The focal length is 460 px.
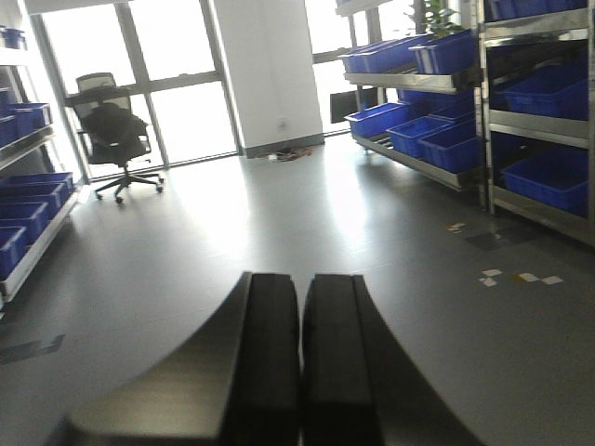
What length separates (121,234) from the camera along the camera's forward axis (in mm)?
3158

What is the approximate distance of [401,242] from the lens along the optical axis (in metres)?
2.330

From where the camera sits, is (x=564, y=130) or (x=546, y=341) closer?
(x=546, y=341)

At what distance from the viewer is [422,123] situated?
3253mm

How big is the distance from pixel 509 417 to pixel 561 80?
1615 millimetres

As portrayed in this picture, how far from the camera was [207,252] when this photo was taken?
103.08 inches

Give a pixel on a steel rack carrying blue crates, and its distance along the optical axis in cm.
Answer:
[26, 190], 316.4 cm

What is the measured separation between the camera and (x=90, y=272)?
2.605 meters

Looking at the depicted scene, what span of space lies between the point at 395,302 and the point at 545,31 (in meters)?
1.212

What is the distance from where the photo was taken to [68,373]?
5.640 ft

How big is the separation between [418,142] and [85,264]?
6.992ft

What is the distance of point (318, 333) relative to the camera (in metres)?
0.090

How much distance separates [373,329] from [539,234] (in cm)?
238.3

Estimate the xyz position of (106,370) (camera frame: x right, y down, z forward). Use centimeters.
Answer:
(-66.8, 62.0, 170.0)

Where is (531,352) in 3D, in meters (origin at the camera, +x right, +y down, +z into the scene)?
(0.761, 0.468, 1.436)

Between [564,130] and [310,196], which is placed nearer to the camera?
[564,130]

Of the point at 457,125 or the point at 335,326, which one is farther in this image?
the point at 457,125

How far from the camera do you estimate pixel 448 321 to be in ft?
5.427
